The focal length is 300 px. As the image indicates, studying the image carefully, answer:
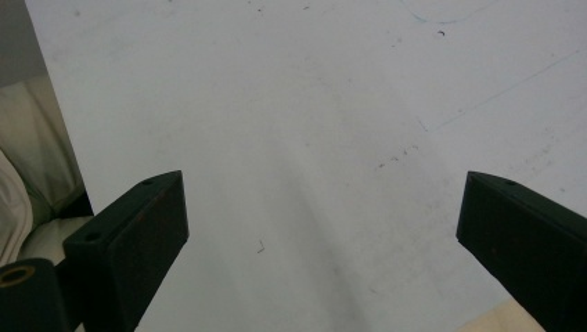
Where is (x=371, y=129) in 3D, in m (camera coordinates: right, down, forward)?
(0.061, -0.028, 0.231)

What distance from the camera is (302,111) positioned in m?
0.237

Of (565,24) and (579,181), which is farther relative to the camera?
(565,24)

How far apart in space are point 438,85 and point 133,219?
0.790ft

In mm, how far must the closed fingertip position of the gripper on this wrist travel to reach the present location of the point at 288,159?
116

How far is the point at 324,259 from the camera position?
207 mm

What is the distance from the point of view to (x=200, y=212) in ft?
0.720

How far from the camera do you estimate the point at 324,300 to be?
0.200m

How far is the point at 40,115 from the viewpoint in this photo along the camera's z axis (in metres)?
0.380

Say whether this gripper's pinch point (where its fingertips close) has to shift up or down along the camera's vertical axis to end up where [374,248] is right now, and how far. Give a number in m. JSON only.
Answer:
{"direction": "down", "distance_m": 0.051}

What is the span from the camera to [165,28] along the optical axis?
0.264 m

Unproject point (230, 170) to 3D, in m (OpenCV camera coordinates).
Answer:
(-0.047, 0.004, 0.227)

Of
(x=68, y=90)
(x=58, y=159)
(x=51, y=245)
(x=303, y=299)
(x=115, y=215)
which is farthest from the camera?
(x=58, y=159)

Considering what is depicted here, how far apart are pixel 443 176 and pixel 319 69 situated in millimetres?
127

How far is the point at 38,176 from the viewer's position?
15.04 inches

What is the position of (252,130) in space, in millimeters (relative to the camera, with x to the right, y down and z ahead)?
(-31, -27, 235)

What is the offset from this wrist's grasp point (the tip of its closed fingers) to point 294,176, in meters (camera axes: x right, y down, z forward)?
(-0.008, 0.001, 0.111)

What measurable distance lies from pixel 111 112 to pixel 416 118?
244 millimetres

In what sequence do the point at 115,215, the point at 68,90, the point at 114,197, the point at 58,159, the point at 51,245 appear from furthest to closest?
the point at 58,159 > the point at 51,245 > the point at 68,90 > the point at 114,197 > the point at 115,215

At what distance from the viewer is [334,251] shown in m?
0.208

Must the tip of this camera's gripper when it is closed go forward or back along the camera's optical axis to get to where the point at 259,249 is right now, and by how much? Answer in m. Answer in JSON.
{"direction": "forward", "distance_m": 0.098}

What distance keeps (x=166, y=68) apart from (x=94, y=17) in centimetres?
9.1

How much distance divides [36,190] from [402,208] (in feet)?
1.450

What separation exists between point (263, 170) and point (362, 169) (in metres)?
0.073

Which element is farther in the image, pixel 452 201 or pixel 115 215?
pixel 452 201

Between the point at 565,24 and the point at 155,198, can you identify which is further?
the point at 565,24

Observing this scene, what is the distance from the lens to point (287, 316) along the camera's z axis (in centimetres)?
19.8
